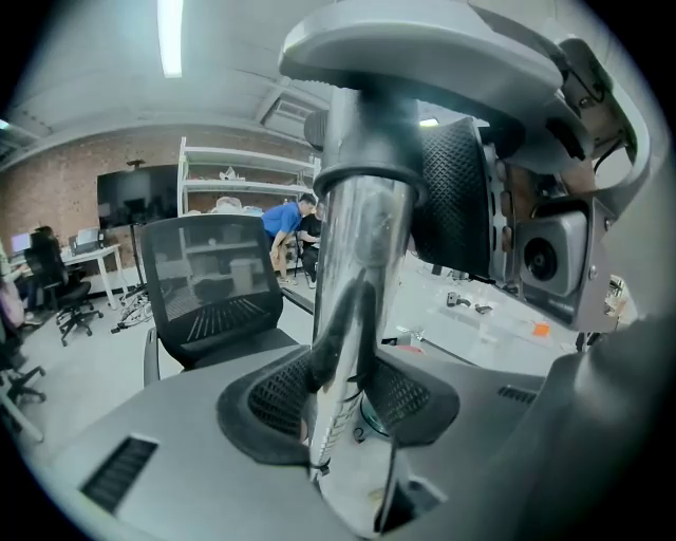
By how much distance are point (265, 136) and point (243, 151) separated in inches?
41.46

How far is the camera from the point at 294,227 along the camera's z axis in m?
1.983

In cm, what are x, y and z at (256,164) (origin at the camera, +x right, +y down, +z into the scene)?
(-136.2, -176.2, 225.7)

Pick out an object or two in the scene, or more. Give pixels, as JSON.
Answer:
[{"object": "vacuum wand", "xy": [357, 276]}]

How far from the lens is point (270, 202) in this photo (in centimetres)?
277.8

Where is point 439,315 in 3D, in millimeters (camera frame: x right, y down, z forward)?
(927, 421, 1279)

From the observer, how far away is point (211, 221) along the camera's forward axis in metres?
0.523

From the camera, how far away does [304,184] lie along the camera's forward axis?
3081 millimetres

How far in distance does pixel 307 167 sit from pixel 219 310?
2786 mm

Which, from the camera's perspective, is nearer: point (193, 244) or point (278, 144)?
point (193, 244)

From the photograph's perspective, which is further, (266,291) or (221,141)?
(221,141)

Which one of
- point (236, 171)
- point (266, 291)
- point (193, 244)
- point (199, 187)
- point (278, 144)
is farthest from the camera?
point (278, 144)

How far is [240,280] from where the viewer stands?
0.586m

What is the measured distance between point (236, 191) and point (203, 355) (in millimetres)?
2742

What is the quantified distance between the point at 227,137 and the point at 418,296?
411.3 centimetres

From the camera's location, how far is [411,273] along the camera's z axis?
134.43 inches

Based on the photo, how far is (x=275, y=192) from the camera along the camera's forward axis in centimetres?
269.4

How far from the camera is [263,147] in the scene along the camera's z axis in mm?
2398
